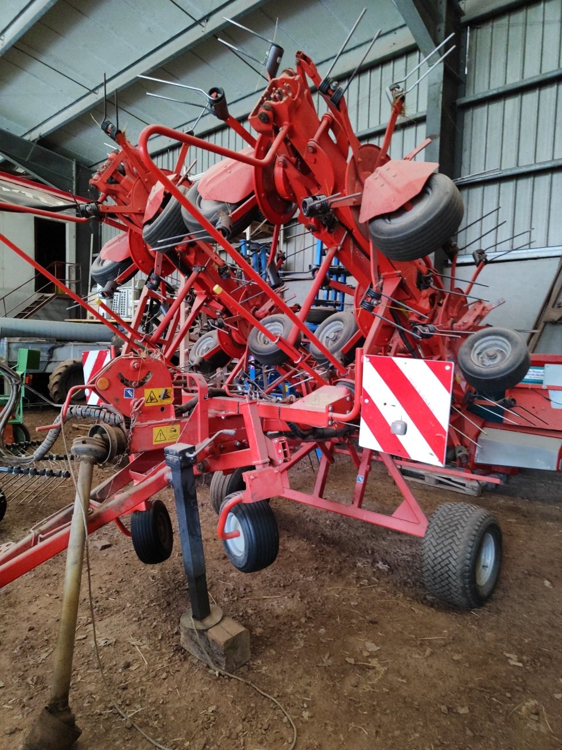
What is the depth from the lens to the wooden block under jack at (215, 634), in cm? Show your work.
Edge pixels: (183, 614), (246, 663)
Actual span across the view: about 33.1 cm
Apparent span = sqrt((246 - 183)^2 + (663 - 614)^2) = 80 px
Focal length: about 440 px
Distance = focal length * actual span / apparent span = 440 * 33.1 / 80 = 182.1 cm
